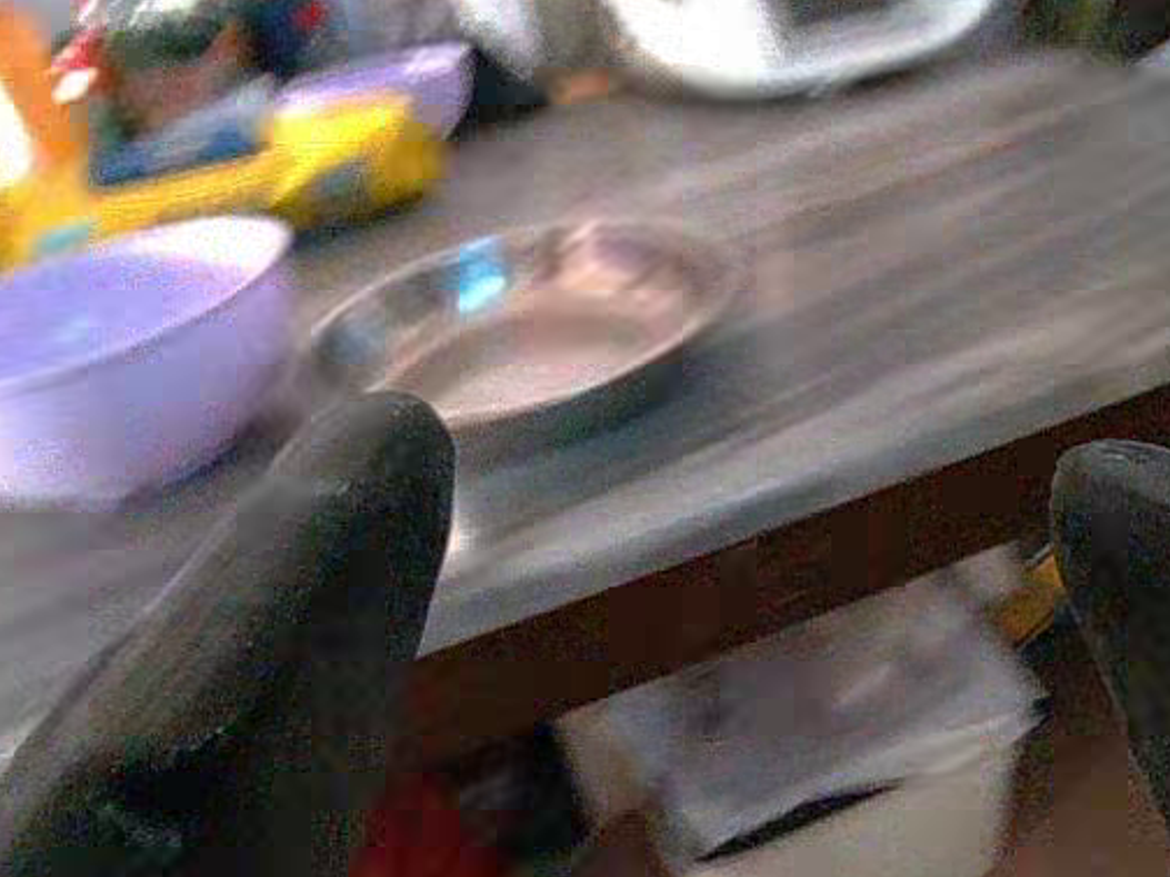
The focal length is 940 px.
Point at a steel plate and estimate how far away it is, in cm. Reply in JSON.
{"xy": [535, 330], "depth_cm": 37.0}
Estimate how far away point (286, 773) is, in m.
0.06
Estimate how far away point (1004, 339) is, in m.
0.32
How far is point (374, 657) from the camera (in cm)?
8.0
